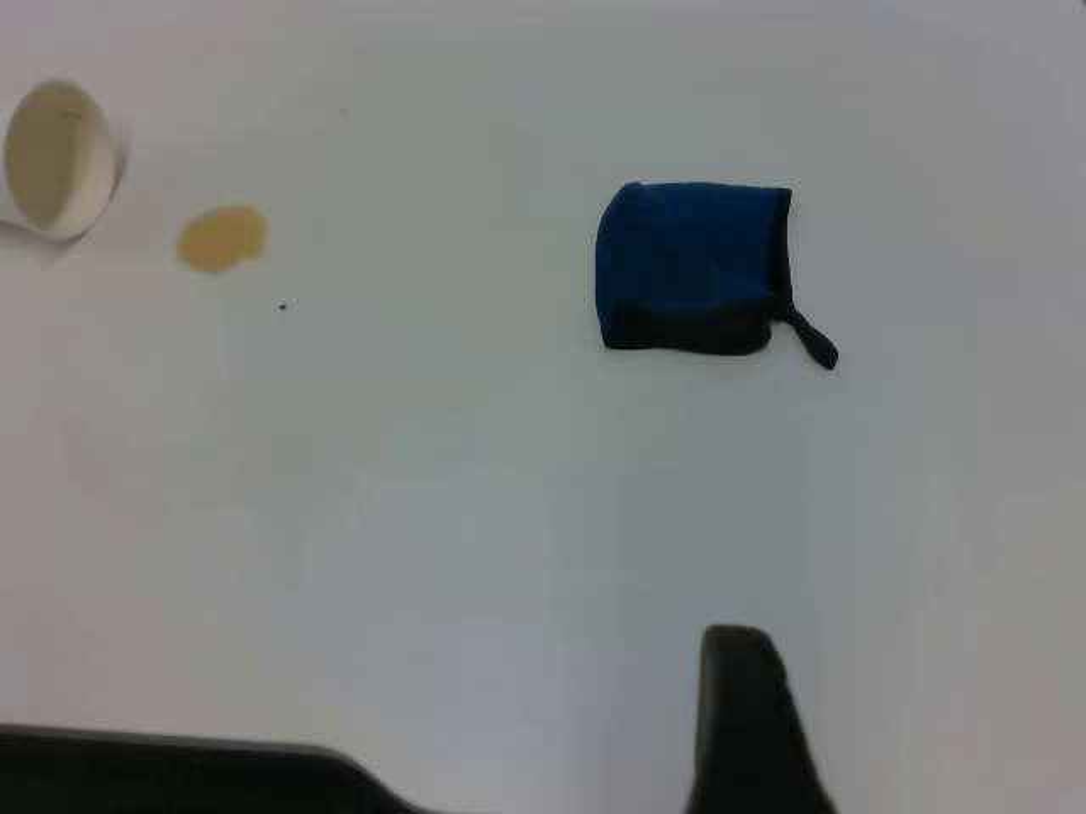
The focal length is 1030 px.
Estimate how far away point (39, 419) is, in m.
0.559
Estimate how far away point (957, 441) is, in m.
0.554
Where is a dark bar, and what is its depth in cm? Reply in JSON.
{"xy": [172, 772], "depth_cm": 46.2}
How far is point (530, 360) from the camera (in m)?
0.581
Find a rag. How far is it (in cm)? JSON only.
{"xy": [694, 265], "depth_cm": 60.9}
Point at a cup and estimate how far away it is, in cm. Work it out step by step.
Pixel: (60, 156)
Opposite edges: (36, 232), (84, 89)
Size in pixels = sqrt((84 - 36)**2 + (232 - 89)**2) = 151 px
Actual size ~ 8.7 cm
Depth = focal length * actual size / size in pixels = 1030 * 8.7 / 151 = 59.3 cm
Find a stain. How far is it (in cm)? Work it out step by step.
Pixel: (223, 238)
Opposite edges: (179, 257), (266, 219)
Size in pixels = sqrt((266 - 179)**2 + (257 - 219)**2) = 95 px
Actual size ~ 5.6 cm
Depth = focal length * actual size / size in pixels = 1030 * 5.6 / 95 = 60.7 cm
